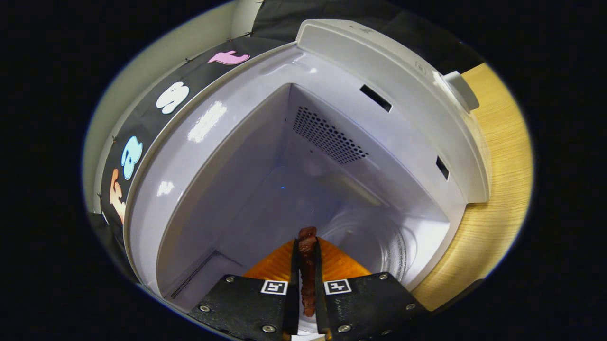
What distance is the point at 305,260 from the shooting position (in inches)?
3.76

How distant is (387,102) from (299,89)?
5.0cm

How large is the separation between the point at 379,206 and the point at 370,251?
6.7 centimetres

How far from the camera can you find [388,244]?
0.435 feet

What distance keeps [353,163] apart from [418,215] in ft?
0.314

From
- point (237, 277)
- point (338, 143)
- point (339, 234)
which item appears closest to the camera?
point (237, 277)

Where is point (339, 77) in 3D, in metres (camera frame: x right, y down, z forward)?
(0.019, -0.061, 0.066)

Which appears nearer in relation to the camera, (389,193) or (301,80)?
(301,80)

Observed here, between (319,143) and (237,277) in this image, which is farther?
(319,143)

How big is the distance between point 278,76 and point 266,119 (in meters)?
0.030

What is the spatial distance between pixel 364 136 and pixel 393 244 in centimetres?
13.9

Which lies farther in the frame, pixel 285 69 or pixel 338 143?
pixel 338 143

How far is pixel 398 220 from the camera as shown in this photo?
14.4cm

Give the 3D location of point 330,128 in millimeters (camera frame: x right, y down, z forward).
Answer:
(16, -32, 88)

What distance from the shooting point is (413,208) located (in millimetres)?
111

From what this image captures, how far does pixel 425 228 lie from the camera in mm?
104

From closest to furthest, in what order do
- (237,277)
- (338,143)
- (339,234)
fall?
(237,277), (338,143), (339,234)

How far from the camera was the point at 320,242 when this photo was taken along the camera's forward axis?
0.383 ft

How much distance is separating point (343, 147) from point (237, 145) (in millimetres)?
68

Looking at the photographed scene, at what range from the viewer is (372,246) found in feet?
0.496

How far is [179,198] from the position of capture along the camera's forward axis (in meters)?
0.049

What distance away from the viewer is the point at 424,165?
2.86 inches

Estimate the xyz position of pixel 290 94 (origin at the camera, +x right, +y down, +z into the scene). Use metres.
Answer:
(-0.008, -0.052, 0.076)
